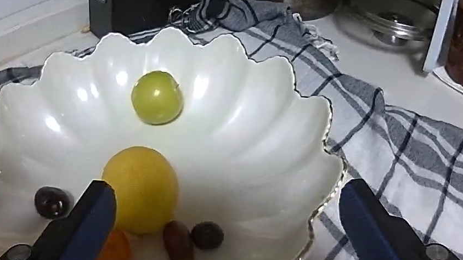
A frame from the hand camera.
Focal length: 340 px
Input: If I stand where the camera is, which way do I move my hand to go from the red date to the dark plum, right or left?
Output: left
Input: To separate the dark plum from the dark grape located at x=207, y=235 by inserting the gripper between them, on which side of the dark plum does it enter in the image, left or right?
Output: right
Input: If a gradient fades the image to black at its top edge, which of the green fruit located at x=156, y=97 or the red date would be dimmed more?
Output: the green fruit
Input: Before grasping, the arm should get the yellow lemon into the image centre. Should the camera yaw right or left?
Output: left
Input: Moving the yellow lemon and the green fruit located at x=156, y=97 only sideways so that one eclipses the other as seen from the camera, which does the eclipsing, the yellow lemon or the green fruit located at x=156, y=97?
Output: the yellow lemon
